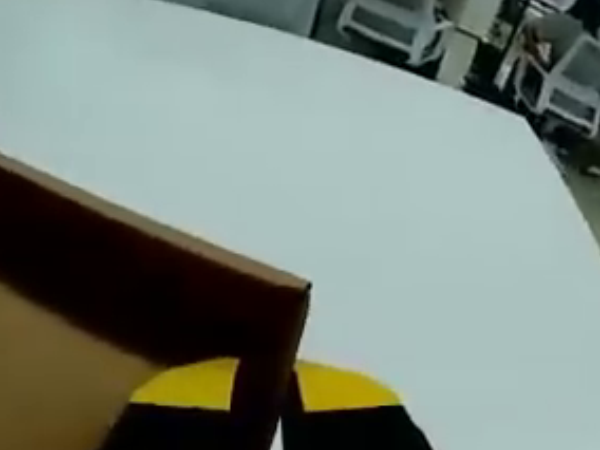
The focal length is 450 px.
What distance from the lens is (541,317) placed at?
15.63 inches

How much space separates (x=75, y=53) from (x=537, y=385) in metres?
0.649

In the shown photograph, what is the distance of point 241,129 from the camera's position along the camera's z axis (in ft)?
1.570

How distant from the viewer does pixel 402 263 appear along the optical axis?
0.402 metres

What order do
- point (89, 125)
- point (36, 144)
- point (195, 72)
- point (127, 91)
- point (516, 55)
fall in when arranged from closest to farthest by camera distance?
point (36, 144) < point (89, 125) < point (127, 91) < point (195, 72) < point (516, 55)

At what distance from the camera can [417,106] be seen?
0.663 meters

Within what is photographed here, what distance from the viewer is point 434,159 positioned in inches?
21.94

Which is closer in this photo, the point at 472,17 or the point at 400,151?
the point at 400,151

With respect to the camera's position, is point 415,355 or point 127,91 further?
point 127,91

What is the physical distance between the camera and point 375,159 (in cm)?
51.5

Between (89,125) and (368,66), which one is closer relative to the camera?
(89,125)

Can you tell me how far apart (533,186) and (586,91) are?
7.090 ft

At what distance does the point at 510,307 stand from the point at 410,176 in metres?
0.194

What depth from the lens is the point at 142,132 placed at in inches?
16.83

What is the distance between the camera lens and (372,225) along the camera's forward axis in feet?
1.402

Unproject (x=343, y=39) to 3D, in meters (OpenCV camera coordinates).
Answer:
(0.245, -0.964, 2.184)

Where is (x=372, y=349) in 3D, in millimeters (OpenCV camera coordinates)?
(56, 94, 324)

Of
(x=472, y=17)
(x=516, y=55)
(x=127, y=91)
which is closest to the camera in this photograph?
(x=127, y=91)

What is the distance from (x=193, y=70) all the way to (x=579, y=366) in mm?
578

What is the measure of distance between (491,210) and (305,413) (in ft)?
1.581

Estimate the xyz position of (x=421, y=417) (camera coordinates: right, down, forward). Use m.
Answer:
(0.089, 0.140, 0.292)

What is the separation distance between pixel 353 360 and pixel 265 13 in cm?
69.5

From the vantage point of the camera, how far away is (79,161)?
36.9cm
